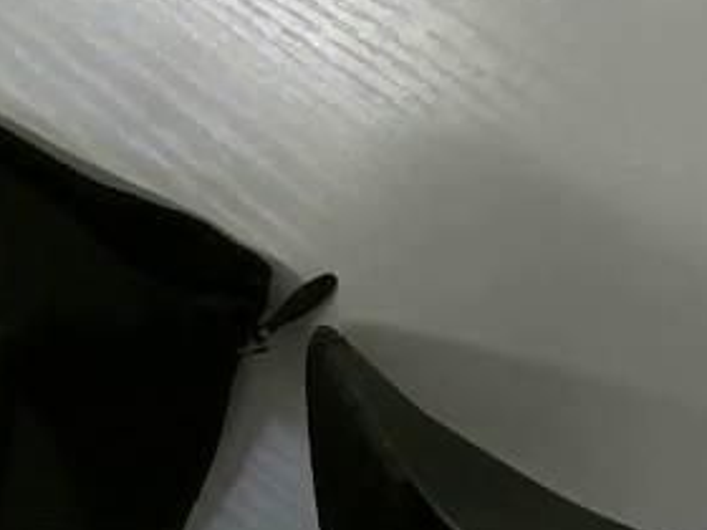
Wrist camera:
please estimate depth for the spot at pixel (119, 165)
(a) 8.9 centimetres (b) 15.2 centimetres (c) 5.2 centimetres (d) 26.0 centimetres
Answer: b
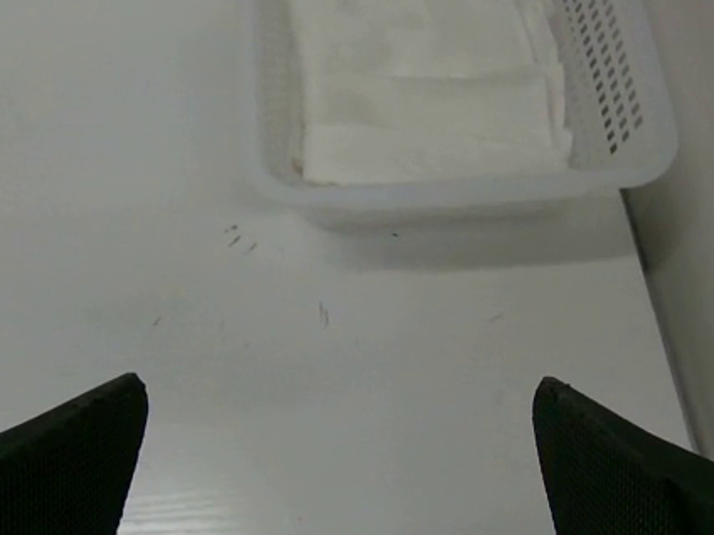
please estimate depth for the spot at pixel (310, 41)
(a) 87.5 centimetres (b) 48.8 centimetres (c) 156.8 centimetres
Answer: b
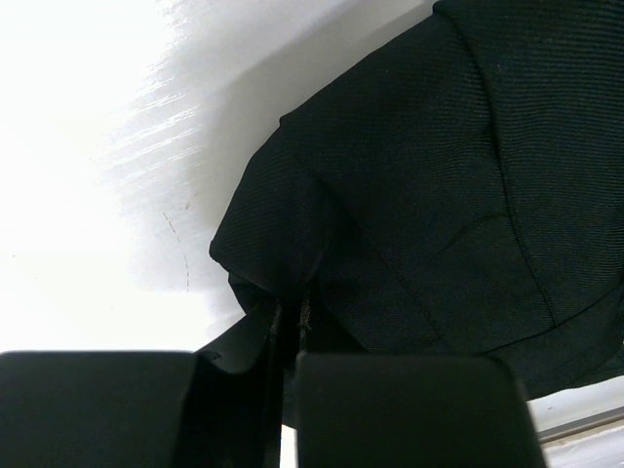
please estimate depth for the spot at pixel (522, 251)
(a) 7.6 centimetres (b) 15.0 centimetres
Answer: b
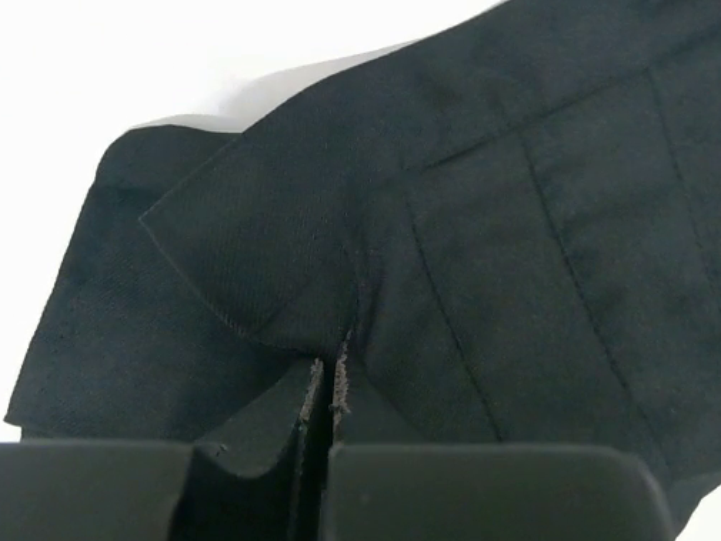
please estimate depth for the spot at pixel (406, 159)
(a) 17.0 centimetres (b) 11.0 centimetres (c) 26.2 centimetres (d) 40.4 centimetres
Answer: a
